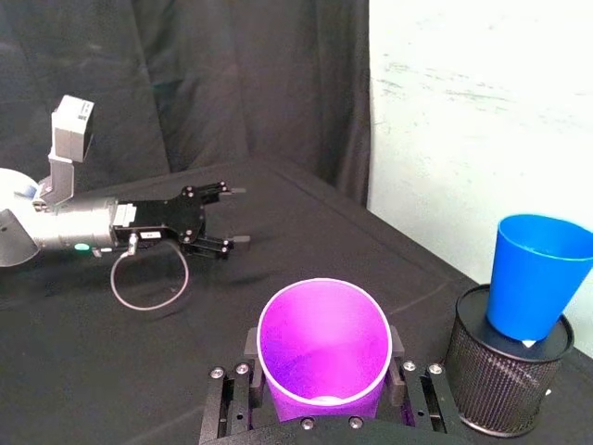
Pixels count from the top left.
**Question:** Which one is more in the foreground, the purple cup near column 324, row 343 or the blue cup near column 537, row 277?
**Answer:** The purple cup is closer.

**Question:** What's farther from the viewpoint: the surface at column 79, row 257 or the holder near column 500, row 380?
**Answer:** The more distant is the surface at column 79, row 257.

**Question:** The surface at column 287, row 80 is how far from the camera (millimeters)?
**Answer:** It's about 849 mm away.

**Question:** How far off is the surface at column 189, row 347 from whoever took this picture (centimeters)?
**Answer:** 40.0 cm, roughly.

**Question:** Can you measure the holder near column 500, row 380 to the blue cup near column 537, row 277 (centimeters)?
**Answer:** Roughly 9.1 cm.

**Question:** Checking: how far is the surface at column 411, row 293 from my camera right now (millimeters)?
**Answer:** That's 461 mm.

